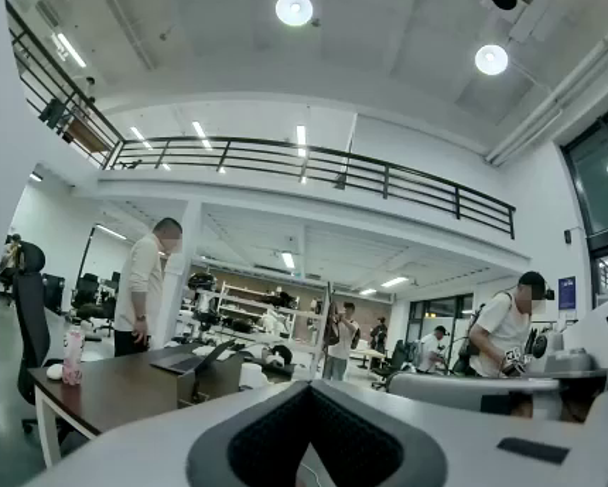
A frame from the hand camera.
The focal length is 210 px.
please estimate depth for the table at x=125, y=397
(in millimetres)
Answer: approx. 441 mm
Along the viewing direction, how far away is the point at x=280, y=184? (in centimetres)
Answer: approx. 281.1 cm
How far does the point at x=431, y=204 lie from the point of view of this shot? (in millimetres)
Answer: approx. 3059 mm
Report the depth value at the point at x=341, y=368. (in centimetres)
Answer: approx. 298.9 cm
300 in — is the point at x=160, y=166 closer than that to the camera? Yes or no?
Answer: yes
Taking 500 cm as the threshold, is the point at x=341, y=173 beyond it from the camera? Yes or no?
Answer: no
